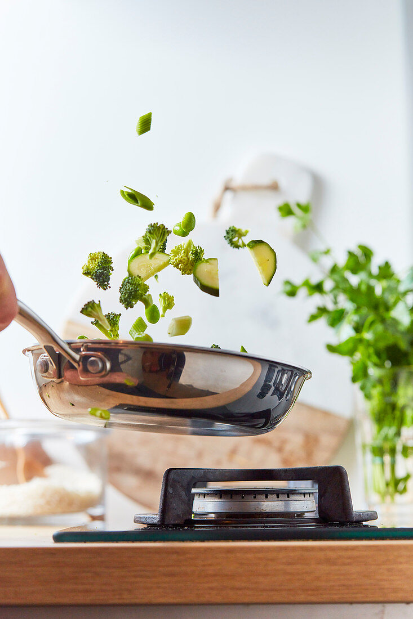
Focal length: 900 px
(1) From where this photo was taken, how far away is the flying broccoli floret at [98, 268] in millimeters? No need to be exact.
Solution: around 780 mm
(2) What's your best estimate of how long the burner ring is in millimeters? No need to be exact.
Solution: around 109 mm
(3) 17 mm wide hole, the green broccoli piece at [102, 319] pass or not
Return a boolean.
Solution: false
